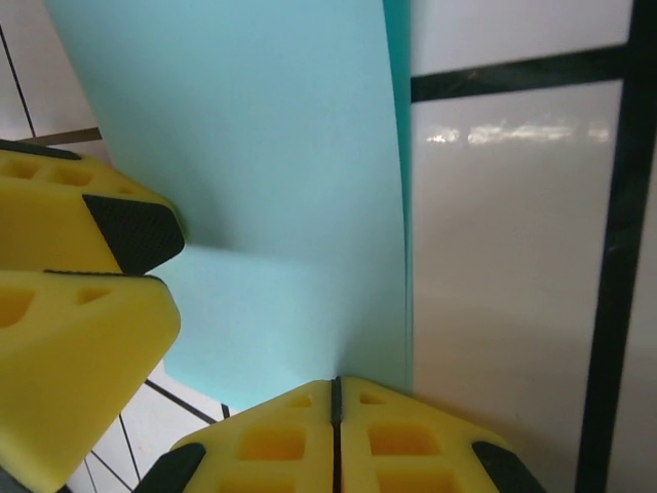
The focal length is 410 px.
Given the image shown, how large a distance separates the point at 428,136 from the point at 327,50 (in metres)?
0.02

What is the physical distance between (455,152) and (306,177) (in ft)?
0.10

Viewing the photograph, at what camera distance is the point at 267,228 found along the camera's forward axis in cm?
9.4

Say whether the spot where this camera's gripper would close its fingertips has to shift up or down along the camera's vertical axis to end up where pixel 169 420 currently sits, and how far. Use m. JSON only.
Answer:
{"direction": "down", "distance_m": 0.036}

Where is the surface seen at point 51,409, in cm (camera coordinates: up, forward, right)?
(-2.7, 6.9, -4.7)

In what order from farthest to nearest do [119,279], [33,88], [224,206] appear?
[33,88], [224,206], [119,279]

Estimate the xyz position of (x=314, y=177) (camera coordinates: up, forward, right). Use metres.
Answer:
(0.015, 0.080, -0.003)

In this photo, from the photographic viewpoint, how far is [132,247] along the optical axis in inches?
4.40

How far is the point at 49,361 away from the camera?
66mm

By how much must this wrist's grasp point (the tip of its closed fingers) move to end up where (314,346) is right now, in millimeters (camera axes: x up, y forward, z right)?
(12, 3, -5)

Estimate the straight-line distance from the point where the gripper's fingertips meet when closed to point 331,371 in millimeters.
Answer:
7

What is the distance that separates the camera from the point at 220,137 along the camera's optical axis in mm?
93

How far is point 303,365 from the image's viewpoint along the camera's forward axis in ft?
0.33

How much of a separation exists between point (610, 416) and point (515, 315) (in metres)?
0.02

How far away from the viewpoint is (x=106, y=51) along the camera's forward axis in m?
0.11

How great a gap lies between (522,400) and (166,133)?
0.330 ft

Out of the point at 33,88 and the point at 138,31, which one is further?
the point at 33,88

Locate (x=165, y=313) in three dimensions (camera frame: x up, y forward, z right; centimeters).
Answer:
(-1.3, 8.6, -3.5)

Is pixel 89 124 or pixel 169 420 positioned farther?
pixel 169 420

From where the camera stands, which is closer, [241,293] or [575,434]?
[575,434]

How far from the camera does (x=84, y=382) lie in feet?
0.24

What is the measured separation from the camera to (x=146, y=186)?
0.394 ft

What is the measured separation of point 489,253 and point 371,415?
0.114 ft

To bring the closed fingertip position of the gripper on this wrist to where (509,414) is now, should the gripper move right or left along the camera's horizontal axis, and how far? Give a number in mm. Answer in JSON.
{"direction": "right", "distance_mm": 29}

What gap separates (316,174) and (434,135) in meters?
0.03

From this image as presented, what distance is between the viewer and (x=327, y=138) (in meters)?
0.08

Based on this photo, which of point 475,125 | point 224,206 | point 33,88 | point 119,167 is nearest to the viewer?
point 475,125
